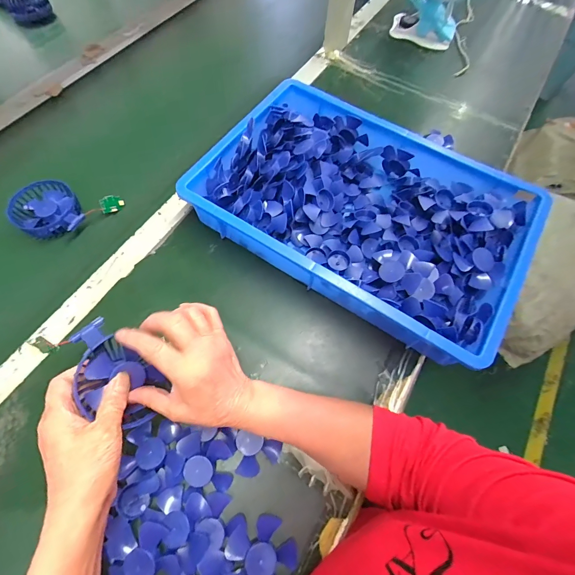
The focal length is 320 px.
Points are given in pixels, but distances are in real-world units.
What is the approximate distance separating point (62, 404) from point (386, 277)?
366 mm

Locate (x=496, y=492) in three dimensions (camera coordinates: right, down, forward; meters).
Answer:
(0.161, 0.158, 0.247)

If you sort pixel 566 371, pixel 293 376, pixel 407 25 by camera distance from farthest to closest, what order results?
pixel 566 371 → pixel 407 25 → pixel 293 376

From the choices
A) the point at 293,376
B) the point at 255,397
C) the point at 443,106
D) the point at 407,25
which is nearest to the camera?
the point at 255,397

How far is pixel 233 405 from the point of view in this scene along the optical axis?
307 millimetres

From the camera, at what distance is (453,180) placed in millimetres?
466

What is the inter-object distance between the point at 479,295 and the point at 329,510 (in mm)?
312

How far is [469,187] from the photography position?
46.0 cm

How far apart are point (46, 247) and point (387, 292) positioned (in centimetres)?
52.6

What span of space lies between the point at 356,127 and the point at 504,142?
31.1 cm

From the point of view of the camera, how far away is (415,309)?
394 millimetres

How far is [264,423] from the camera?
1.039 ft

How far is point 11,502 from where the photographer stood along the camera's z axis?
33.3 cm

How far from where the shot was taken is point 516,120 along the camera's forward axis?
2.068 feet

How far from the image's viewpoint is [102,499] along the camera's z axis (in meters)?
0.253

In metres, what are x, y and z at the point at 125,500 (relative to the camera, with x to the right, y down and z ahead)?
(-0.171, 0.224, 0.336)

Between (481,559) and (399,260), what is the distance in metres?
0.296

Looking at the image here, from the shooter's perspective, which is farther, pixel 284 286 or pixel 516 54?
pixel 516 54

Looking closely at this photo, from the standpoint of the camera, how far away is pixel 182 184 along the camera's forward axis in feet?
1.410

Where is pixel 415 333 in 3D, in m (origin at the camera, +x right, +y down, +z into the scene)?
(0.144, 0.051, 0.359)

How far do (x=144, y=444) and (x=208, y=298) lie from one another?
0.637ft

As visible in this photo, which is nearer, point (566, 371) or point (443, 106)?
point (443, 106)

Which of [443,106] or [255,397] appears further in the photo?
[443,106]
